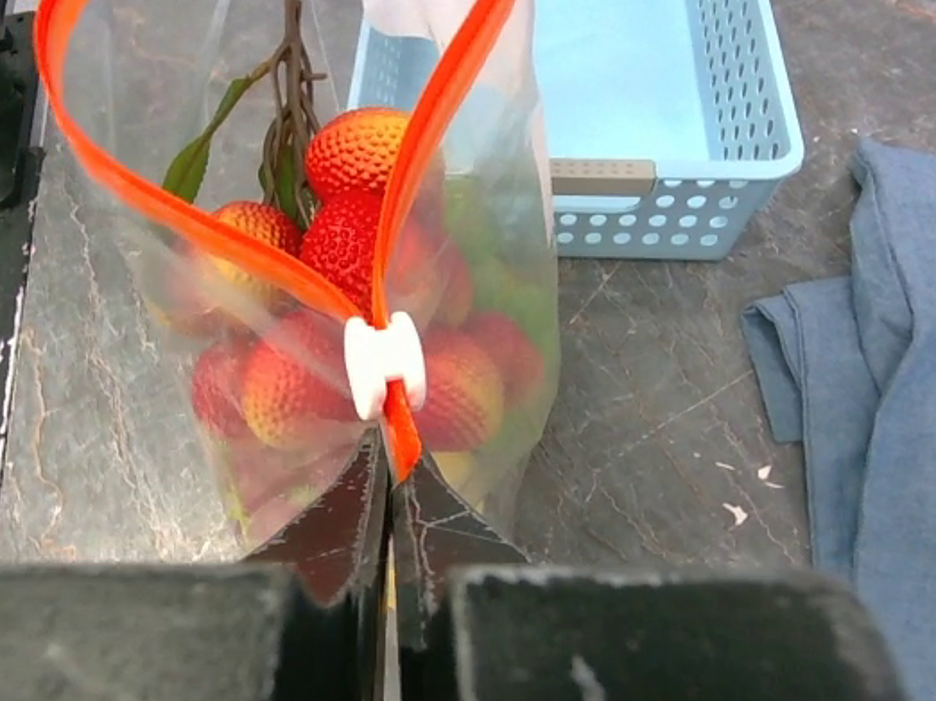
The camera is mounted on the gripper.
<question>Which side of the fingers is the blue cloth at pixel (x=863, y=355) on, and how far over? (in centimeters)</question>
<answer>right 21.2 centimetres</answer>
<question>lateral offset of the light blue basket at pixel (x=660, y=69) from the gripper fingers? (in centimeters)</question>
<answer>right 17.2 centimetres</answer>
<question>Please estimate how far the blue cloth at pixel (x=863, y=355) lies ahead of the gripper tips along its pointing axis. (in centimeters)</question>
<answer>approx. 11.6 centimetres</answer>
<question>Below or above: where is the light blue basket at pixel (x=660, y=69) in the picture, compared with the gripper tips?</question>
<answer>above</answer>
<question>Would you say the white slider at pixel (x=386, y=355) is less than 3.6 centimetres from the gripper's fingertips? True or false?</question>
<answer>false</answer>
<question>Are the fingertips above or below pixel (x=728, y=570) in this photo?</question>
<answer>above</answer>
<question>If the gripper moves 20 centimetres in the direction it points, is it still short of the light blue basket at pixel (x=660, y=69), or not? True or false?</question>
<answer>true</answer>
